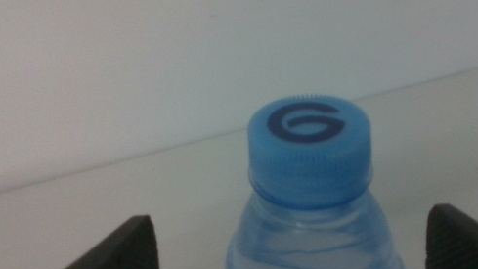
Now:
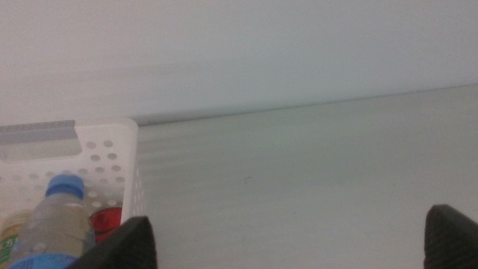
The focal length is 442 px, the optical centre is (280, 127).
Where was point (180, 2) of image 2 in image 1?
out of view
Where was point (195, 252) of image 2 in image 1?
out of view
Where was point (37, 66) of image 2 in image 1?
out of view
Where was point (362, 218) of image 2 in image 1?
out of view
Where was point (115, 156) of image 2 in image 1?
out of view
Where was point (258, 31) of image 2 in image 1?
[17, 19]
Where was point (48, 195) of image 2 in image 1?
out of view
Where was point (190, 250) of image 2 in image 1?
out of view
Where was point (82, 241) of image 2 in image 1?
out of view
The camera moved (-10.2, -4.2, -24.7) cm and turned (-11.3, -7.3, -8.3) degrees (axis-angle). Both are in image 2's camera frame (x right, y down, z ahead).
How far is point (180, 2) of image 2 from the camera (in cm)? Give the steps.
In image 1: out of view, so can't triangulate
Estimated depth ≈ 51.4 cm
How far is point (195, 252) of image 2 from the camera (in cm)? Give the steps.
In image 1: out of view, so can't triangulate
Estimated depth ≈ 47.6 cm
